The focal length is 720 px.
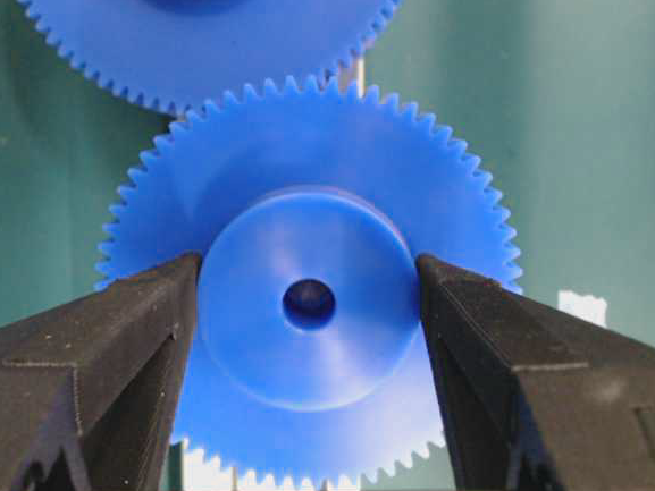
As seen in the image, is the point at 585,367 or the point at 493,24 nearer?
the point at 585,367

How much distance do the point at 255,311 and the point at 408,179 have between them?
4.4 cm

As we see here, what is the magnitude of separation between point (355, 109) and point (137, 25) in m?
0.072

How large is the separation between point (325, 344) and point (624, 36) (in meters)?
0.165

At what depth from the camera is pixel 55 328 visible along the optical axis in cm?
11.0

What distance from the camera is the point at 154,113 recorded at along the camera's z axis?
0.256 meters

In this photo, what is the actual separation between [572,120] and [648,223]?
0.044 m

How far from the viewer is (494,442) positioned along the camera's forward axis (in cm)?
11.0

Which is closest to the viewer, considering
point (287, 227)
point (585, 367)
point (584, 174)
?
point (585, 367)

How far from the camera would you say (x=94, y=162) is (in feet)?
0.842

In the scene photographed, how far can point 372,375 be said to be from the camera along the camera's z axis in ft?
0.526

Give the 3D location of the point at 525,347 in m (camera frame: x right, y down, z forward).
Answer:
(0.028, 0.015, 0.103)

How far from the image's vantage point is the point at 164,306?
130 millimetres

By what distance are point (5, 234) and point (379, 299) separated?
0.162 metres

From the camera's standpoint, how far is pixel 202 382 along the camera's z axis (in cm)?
16.9

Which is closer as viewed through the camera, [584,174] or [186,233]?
[186,233]

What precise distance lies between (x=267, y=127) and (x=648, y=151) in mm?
151

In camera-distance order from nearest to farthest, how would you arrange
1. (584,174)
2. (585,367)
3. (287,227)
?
(585,367) → (287,227) → (584,174)

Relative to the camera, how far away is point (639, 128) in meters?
0.247

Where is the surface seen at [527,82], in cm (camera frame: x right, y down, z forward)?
(6.9, -5.7, 25.0)

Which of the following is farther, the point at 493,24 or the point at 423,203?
the point at 493,24

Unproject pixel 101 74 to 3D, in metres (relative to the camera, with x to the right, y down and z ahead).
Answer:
(-0.061, -0.046, 0.194)

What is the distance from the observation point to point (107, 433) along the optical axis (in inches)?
4.70
